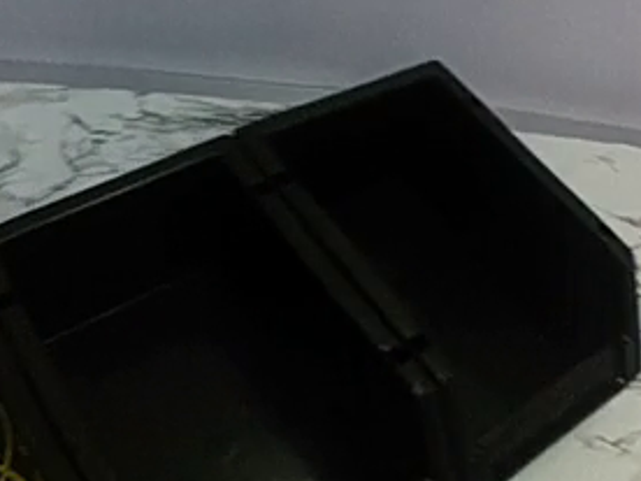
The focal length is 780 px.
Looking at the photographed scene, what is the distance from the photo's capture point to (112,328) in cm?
35.2

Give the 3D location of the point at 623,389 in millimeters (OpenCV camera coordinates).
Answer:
(155, 77, 377)

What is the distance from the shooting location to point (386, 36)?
469mm

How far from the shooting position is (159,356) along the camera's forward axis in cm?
34.8

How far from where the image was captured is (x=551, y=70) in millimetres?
489

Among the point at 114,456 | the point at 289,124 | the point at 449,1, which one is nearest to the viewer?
the point at 114,456

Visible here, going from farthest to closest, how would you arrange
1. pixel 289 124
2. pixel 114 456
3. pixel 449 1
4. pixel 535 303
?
1. pixel 449 1
2. pixel 535 303
3. pixel 289 124
4. pixel 114 456

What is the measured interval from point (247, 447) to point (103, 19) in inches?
10.84

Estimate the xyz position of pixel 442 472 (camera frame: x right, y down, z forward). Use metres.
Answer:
(0.045, 0.087, 0.282)

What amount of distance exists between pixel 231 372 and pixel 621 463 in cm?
19.2

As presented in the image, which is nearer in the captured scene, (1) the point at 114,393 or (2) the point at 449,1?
(1) the point at 114,393

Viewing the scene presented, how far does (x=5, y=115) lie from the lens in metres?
0.43

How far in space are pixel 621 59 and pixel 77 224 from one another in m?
0.36

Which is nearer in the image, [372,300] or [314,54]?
[372,300]

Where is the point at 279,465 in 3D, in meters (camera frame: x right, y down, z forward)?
(-0.018, 0.096, 0.324)

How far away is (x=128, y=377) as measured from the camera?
0.34 metres

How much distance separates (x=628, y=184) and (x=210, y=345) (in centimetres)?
28.5

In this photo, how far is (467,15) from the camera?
45.4cm

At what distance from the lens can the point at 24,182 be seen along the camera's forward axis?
0.40 metres

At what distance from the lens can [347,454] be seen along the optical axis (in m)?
0.33

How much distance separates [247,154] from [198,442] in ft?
0.41

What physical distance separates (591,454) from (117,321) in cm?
23.3

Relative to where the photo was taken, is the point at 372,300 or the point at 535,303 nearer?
the point at 372,300
